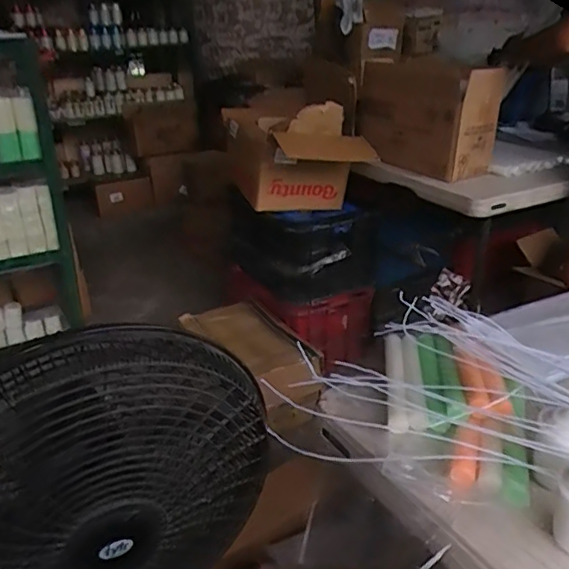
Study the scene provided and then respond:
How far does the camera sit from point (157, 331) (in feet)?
1.932

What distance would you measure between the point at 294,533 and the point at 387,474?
0.738 metres

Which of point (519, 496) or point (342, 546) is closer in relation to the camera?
point (519, 496)

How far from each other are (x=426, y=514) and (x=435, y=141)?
1250 millimetres

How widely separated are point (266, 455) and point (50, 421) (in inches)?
11.23

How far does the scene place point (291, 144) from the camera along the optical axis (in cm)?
181.6

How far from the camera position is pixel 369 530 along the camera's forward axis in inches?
45.74

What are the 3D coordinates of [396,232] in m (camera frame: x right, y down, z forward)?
(0.374, -0.174, 1.868)

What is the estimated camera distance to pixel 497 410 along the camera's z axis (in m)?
0.588

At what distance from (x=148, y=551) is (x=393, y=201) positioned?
54.87 inches

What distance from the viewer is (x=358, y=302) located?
2.019 meters

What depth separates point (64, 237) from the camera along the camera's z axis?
1.933 metres

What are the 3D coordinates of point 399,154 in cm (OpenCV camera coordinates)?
(35.5, -39.8, 171.3)

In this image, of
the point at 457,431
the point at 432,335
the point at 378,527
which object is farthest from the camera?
the point at 378,527

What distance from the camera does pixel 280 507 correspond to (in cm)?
119.4

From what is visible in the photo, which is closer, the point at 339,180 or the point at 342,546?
the point at 342,546

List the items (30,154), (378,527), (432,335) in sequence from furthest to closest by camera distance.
(30,154) > (378,527) > (432,335)

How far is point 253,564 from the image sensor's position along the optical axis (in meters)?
1.192

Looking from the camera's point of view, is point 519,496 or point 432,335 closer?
point 519,496

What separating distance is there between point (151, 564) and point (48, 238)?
1494 mm

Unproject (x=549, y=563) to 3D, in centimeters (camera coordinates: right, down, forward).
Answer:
(22.3, 23.4, 46.8)

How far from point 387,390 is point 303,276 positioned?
1.206m

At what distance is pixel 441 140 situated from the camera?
1.543m
